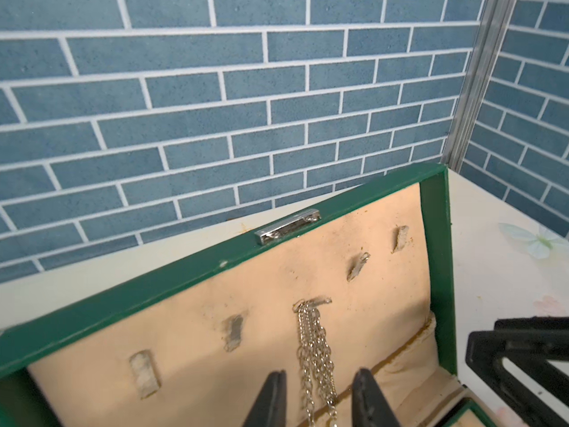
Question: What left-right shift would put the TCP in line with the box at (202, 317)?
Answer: 0.049 metres left, approximately.

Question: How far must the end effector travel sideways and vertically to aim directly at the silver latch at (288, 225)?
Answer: 0.014 metres left and 0.019 metres up to line up with the silver latch at (288, 225).

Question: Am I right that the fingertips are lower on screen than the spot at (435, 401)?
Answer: No.

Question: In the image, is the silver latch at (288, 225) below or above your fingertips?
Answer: The silver latch at (288, 225) appears above the fingertips in the image.

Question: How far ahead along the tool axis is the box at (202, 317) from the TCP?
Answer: That'd be 0.030 metres.

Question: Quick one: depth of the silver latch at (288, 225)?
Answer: That's 0.136 metres.

